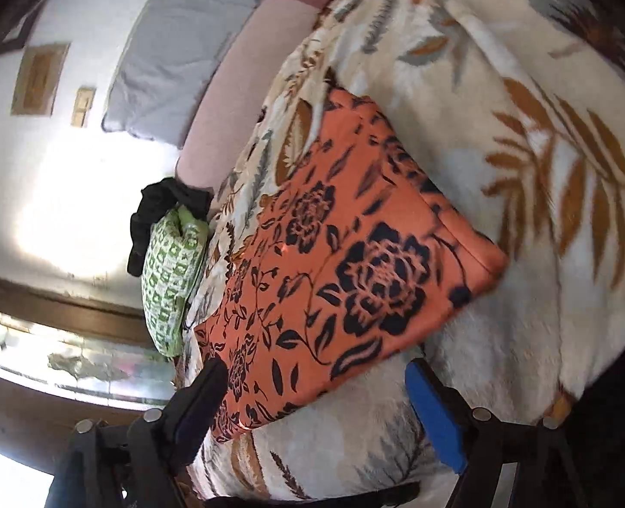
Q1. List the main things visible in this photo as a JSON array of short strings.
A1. ["orange pillow with dark floral pattern", "cream bed cover with leaf pattern", "green and white patterned fabric item", "black cloth", "grey cushion", "pink cushion", "wall switch plate", "window", "gripper fingers"]

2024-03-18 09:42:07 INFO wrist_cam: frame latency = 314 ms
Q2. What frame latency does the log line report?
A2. 314 ms

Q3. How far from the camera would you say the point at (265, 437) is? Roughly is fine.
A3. 27 cm

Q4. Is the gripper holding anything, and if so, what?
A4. The gripper's jaws are open and it does not appear to be holding anything.

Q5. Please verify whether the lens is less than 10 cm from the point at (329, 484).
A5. nope

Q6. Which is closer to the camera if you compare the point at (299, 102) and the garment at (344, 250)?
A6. the garment at (344, 250)

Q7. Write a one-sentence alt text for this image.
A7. An orange pillow with a dark floral pattern lies on a leaf-print bed cover, seen from a tilted camera above a gripper.

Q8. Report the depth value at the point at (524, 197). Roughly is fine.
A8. 11 cm

